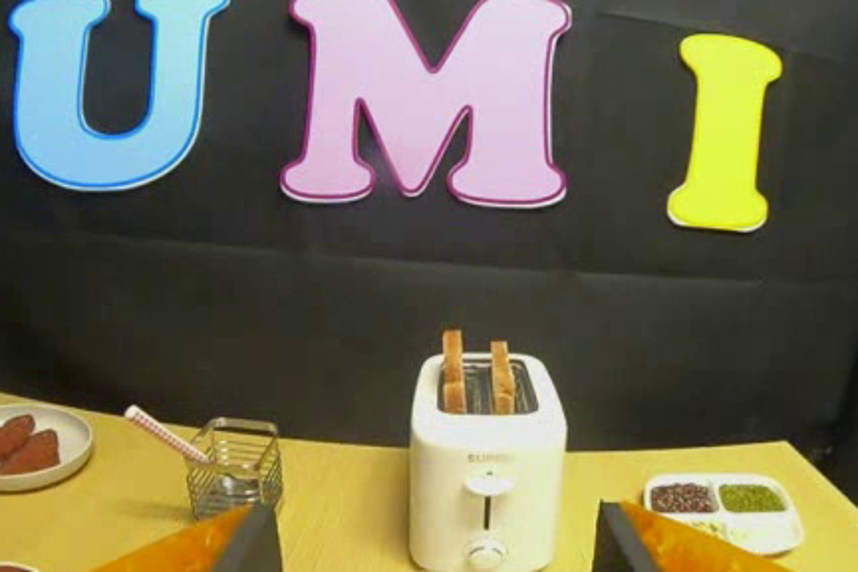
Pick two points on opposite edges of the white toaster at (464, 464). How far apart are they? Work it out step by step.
Actual size ≈ 11.5 cm
Edges: (410, 464), (563, 464)
Size in pixels = 563 − 410 = 153 px
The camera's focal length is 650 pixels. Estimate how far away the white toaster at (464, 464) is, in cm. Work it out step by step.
Depth = focal length × actual size ÷ size in pixels = 650 × 11.5 ÷ 153 = 48.9 cm
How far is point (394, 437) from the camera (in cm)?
81.4
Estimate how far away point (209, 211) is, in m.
0.771
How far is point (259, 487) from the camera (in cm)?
54.2
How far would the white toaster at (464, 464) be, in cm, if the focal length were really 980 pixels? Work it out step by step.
Depth = focal length × actual size ÷ size in pixels = 980 × 11.5 ÷ 153 = 73.7 cm
